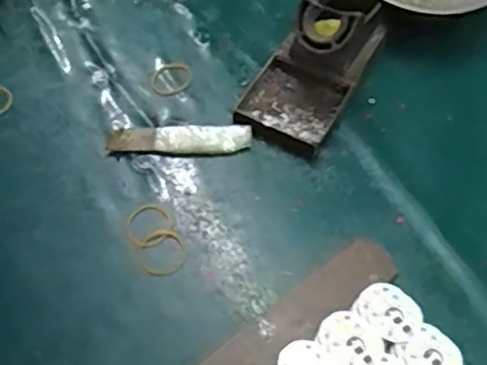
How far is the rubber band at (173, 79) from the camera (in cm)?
48.9
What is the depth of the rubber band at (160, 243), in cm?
41.1
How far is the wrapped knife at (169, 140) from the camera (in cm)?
45.2
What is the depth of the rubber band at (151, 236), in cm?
42.2
